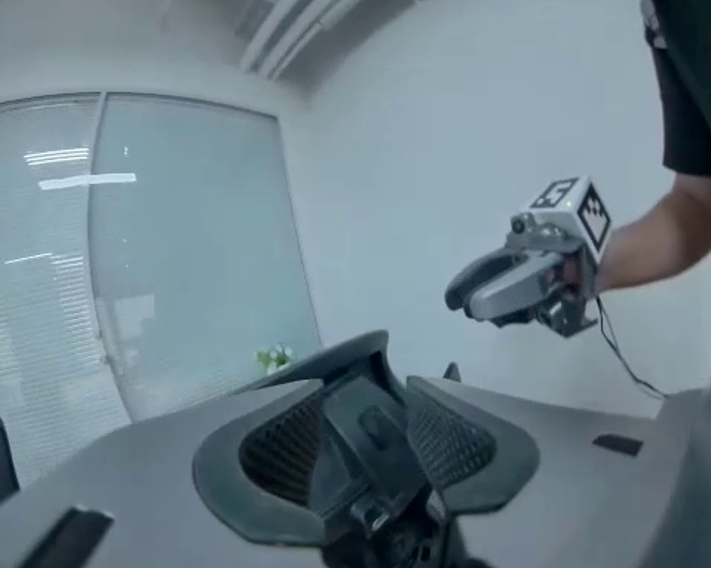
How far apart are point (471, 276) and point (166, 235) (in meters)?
1.226

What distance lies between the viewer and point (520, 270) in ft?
0.569

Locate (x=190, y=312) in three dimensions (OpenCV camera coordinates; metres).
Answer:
(-0.795, 0.139, 0.952)

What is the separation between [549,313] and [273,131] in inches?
65.96

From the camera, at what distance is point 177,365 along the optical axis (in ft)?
2.894

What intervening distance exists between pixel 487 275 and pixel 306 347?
4.422ft

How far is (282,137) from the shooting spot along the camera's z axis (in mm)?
1297

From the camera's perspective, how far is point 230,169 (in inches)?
42.98

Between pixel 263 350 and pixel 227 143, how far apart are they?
1.209 metres

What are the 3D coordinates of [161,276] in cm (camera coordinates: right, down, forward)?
(-89.6, -2.9, 85.8)

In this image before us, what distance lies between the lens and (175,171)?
2.904ft

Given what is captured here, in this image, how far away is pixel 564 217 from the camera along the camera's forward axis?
0.159 metres

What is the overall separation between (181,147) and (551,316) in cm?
150.4

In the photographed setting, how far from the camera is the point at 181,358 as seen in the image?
0.903 metres

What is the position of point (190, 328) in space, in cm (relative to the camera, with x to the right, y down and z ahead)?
(-79.7, 21.8, 94.8)

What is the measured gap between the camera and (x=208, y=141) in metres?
0.987

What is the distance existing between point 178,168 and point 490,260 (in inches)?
53.54

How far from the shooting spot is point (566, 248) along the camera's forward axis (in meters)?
0.157
